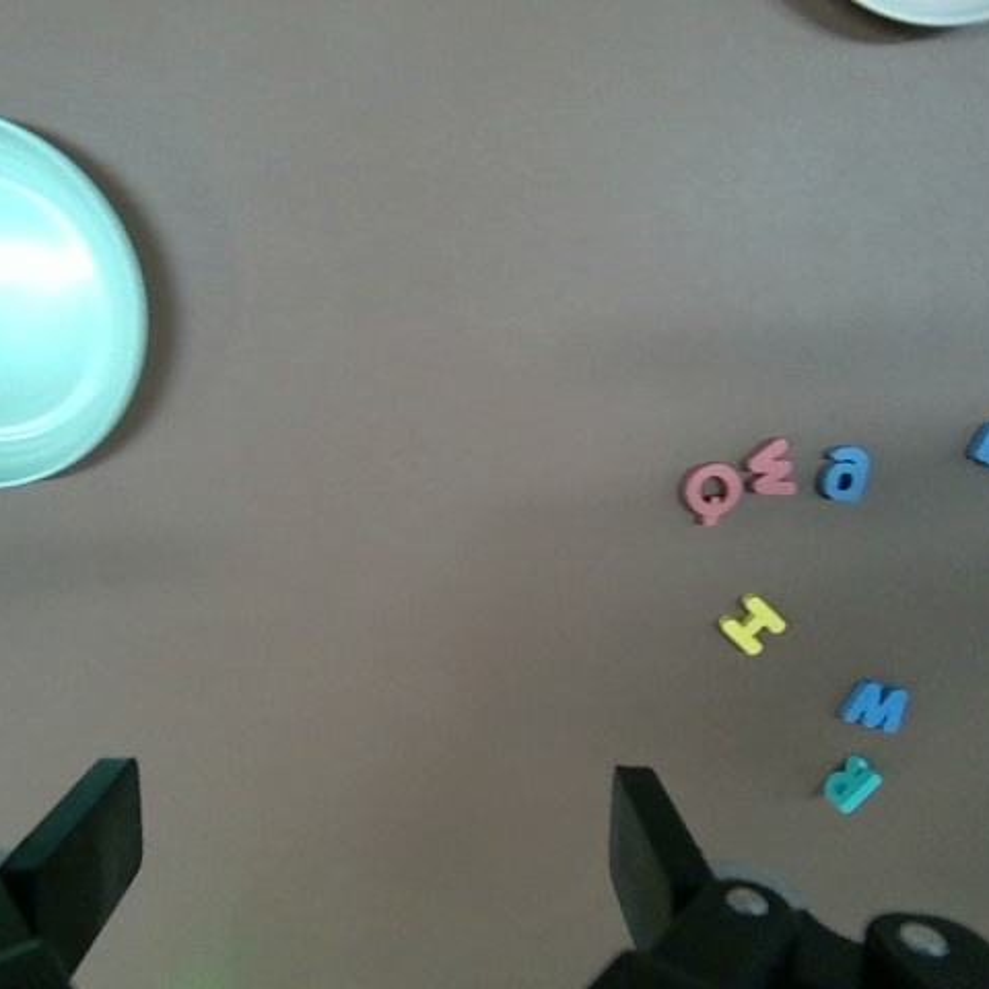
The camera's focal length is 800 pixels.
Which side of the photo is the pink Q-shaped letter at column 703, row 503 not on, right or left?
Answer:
left
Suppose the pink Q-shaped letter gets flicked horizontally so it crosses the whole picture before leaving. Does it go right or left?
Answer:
left
